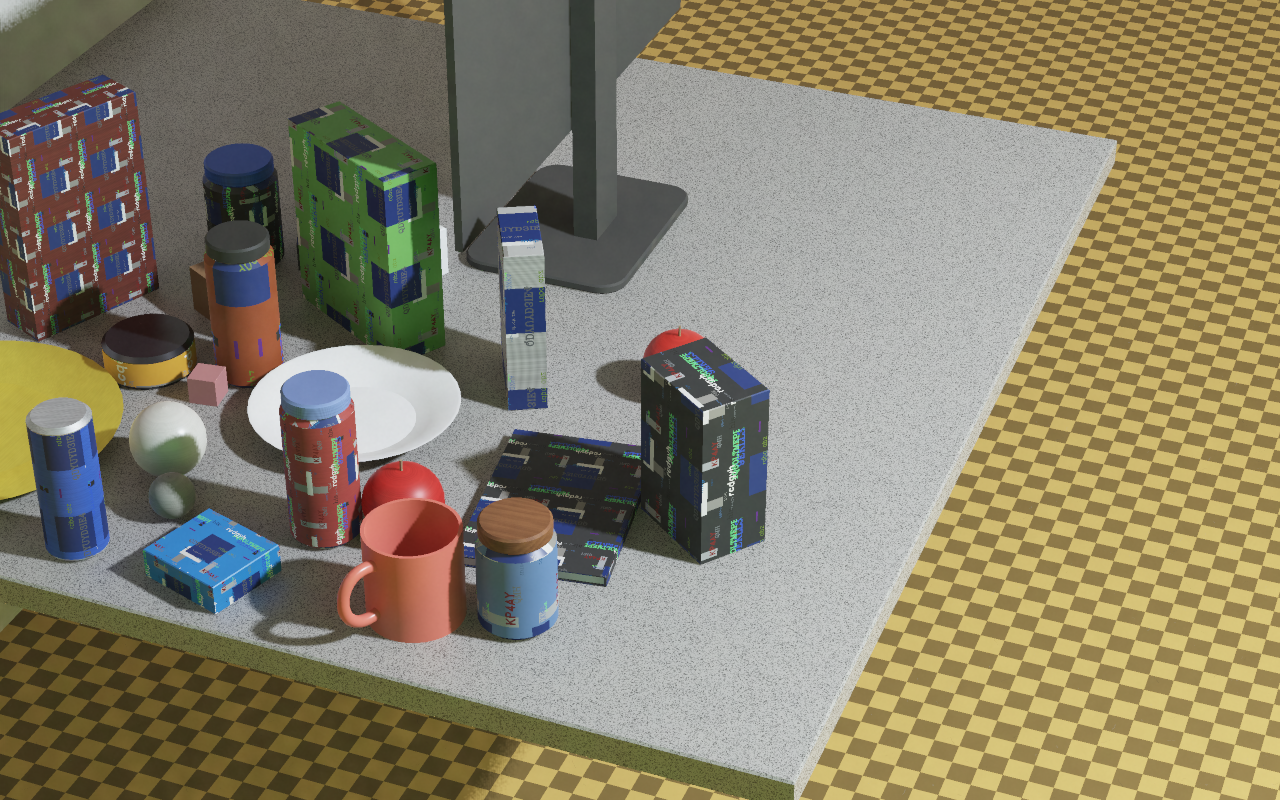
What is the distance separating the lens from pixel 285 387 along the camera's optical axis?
206.0cm

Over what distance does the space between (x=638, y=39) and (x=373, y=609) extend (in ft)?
2.73

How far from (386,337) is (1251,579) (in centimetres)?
125.9

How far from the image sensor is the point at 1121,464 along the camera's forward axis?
3291 mm

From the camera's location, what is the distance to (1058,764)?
280.6 centimetres

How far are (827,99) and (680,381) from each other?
0.84 m

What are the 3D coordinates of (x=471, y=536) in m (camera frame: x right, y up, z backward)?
(-0.141, -0.114, -2.117)

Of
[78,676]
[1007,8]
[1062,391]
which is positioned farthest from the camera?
[1007,8]

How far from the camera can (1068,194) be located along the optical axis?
2633 millimetres

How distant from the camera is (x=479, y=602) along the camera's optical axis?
2014mm

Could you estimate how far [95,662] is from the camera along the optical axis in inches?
116.26

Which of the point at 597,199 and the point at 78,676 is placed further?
the point at 78,676

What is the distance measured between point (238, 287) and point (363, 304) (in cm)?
14.5

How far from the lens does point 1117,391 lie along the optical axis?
3.44 meters

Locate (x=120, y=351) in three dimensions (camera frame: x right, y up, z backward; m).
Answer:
(-0.475, 0.044, -2.312)

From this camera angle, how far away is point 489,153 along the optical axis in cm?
229.0

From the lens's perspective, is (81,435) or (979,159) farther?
(979,159)

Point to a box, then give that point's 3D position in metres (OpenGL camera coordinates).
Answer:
(368, 229), at (-0.247, 0.155, -2.302)
